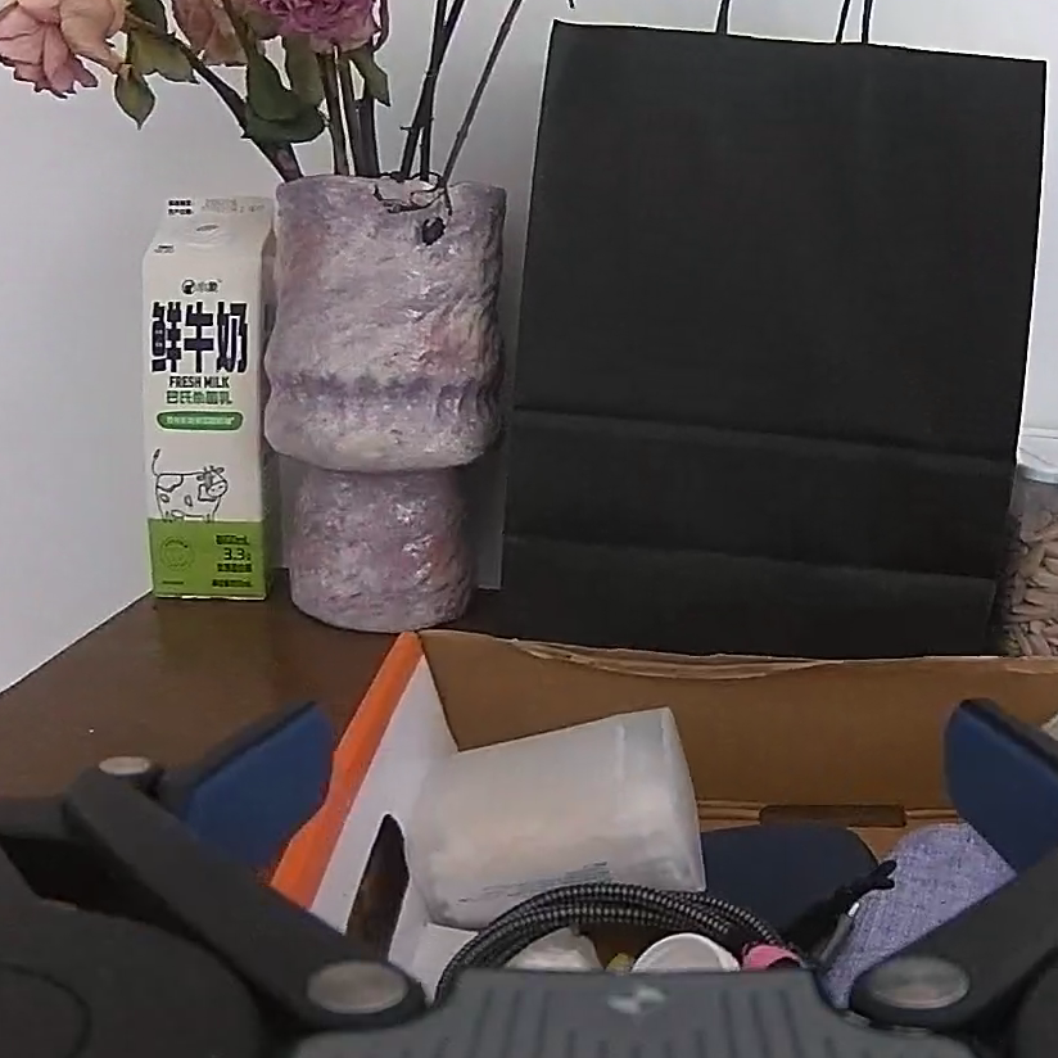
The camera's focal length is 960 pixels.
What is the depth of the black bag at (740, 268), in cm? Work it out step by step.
Real size ≈ 25.1 cm
Edges: (526, 248), (1031, 296)
Size in the image = √((1031 − 526)² + (296 − 248)²) = 507 px
Distance from the camera = focal length × real size ÷ size in the image = 960 × 25.1 ÷ 507 = 47.5 cm
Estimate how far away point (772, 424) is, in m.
0.472
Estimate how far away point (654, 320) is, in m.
0.469
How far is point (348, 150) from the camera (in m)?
0.452
